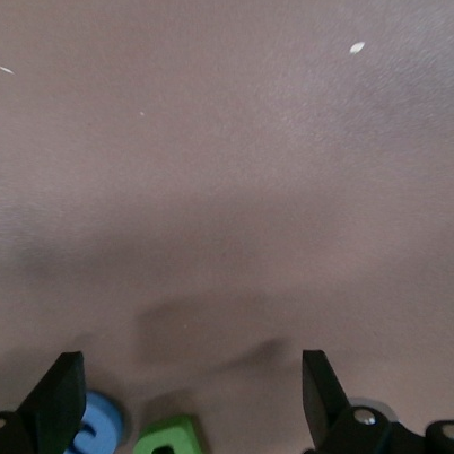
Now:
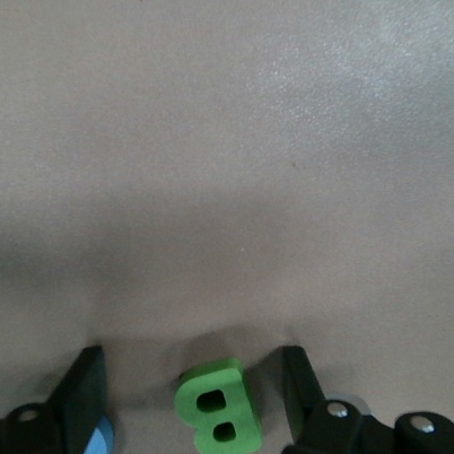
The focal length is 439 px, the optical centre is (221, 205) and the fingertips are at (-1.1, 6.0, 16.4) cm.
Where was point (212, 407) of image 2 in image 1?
out of view
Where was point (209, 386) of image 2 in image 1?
[162, 441]
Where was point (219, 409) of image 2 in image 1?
out of view
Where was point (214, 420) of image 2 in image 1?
out of view
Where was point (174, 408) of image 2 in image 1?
out of view
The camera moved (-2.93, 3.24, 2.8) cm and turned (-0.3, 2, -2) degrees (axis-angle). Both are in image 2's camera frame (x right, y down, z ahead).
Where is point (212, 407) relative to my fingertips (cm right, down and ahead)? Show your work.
In image 1: out of view, so can't triangulate
Depth ~ 14.8 cm
Right of the camera = (x - centre x) * depth / focal length = (212 - 221) * 14.8 / 439 = -0.3 cm
Down from the camera = (y - centre y) * depth / focal length = (407 - 205) * 14.8 / 439 = 6.8 cm
Offset = (right, down, depth) - fingertips = (-0.3, 6.8, 14.8) - (-1.1, 6.0, 16.4) = (0.8, 0.8, -1.6) cm
Between the fingers? yes
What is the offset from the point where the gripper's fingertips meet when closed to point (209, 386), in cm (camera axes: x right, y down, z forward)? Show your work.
In image 1: (162, 441)
Lens distortion: small
Corrected for the turn = (162, 441) rotated by (0.3, -2, 2) degrees = (138, 437)
Disparity in x = 138 - 209 = -71 px
Pixels from centre = 138 - 221 = -83 px
Depth = (focal length * move right - pixels from centre * move ahead) / disparity = (439 * (-2.93) - (-83) * 2.8) / (-71) = (-1286.27 - (-232.4)) / (-71) = -1053.87 / (-71) = 14.8 cm
Right of the camera = (x - centre x) * depth / focal length = (209 - 221) * 14.8 / 439 = -0.4 cm
Down from the camera = (y - centre y) * depth / focal length = (386 - 205) * 14.8 / 439 = 6.1 cm
Offset = (right, down, depth) - fingertips = (-0.4, 6.1, 14.8) - (-1.1, 6.0, 16.4) = (0.7, 0.1, -1.6) cm
Between the fingers? yes
